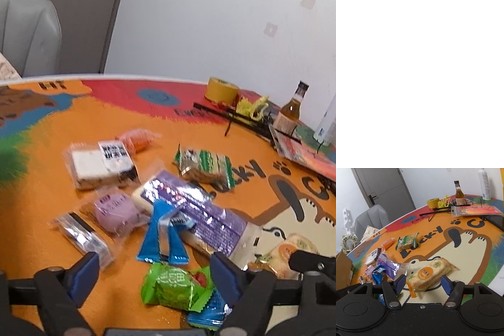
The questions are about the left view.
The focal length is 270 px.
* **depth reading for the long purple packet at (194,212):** 24.3 cm
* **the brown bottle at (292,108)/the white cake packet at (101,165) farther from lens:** the brown bottle
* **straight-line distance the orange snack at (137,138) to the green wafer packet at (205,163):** 9.2 cm
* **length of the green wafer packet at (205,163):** 8.1 cm
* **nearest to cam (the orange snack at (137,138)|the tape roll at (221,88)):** the orange snack
